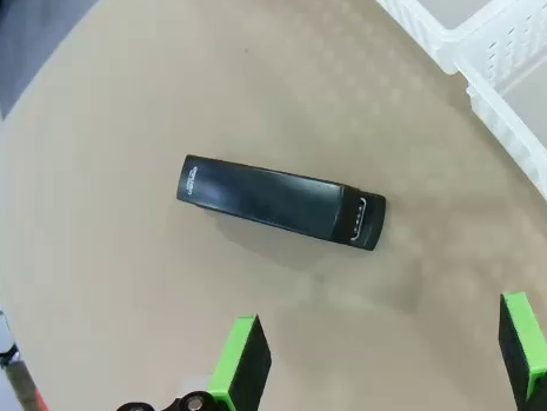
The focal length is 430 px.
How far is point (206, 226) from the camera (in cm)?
27.5
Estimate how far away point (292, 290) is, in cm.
25.7
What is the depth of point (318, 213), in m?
0.199
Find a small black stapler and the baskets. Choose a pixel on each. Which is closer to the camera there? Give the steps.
Small black stapler: pixel (279, 203), depth: about 20.7 cm
Baskets: pixel (524, 132), depth: about 16.2 cm
Compare the depths: 16.2 < 20.7
Closer to the camera: baskets
